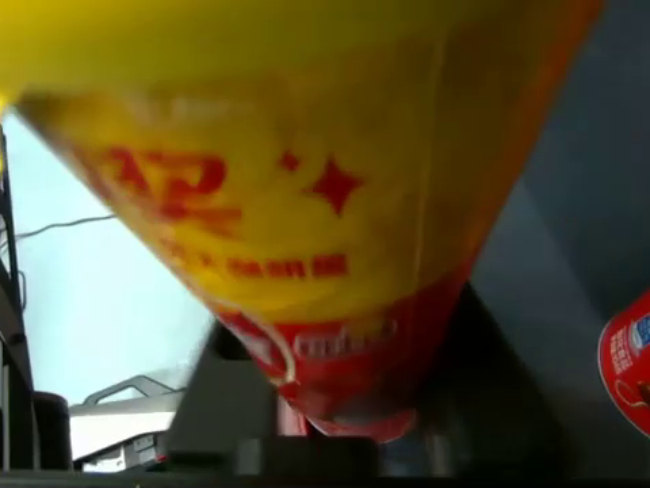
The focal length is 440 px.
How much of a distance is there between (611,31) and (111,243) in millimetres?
1304

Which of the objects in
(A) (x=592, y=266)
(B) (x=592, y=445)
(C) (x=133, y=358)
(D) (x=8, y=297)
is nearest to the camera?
(B) (x=592, y=445)

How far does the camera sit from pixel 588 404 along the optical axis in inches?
7.55

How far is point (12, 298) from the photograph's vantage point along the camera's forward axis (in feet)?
1.29

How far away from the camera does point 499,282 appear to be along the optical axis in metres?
0.22

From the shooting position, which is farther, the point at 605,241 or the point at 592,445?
the point at 605,241

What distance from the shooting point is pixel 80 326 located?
1.16 metres

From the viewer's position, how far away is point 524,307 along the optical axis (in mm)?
216

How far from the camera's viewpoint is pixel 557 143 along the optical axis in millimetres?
265

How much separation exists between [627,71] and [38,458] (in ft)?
1.68

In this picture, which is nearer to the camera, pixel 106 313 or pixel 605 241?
pixel 605 241

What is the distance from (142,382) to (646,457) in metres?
1.05

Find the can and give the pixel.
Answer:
[320,204]

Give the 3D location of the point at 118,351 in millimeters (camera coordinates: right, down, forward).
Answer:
(-527, 274, 1103)

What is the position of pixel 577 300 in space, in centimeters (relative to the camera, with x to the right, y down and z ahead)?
(11.9, 2.7, 21.6)

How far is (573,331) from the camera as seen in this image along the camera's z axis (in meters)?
0.21

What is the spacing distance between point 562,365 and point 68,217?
1.50 metres

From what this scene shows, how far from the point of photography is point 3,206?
427mm
